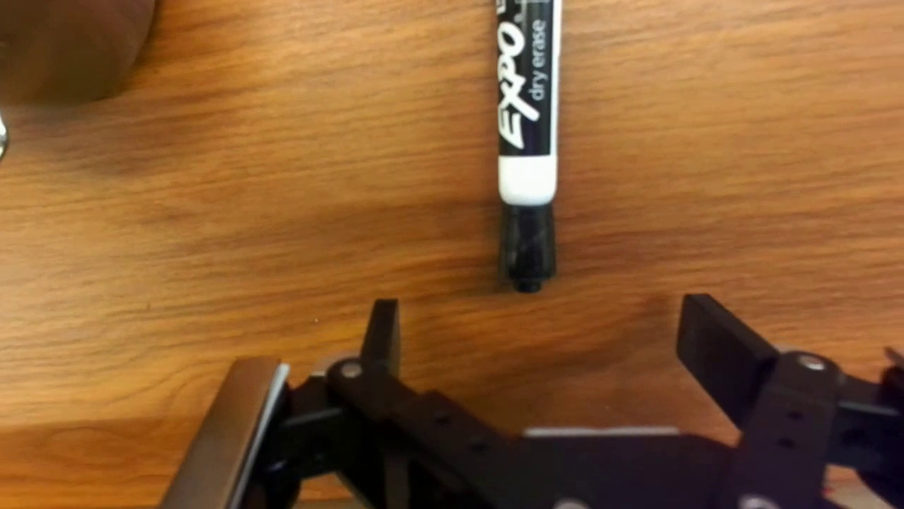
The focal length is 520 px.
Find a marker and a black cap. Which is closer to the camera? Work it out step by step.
Marker: at (528, 30), depth ≈ 14.5 cm
Black cap: at (528, 228), depth ≈ 16.5 cm
Compare the depths: 14.5 < 16.5
Answer: marker
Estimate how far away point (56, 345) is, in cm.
20.5
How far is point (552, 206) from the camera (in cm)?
16.9
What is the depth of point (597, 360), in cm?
18.8
